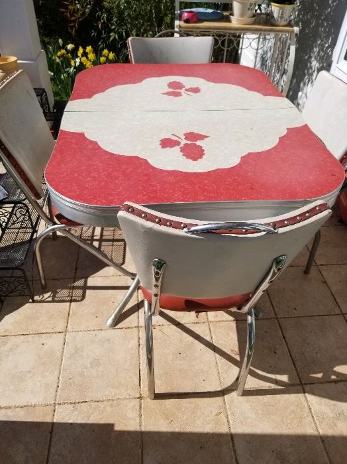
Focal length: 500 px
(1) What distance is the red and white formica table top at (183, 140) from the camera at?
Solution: Roughly 59.6 inches
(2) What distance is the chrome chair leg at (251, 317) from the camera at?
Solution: Roughly 56.0 inches
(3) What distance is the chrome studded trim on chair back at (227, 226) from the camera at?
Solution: Roughly 40.1 inches
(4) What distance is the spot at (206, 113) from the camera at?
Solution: Roughly 66.0 inches
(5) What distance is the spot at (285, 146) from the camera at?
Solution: Roughly 59.4 inches
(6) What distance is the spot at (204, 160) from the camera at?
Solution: Roughly 56.1 inches
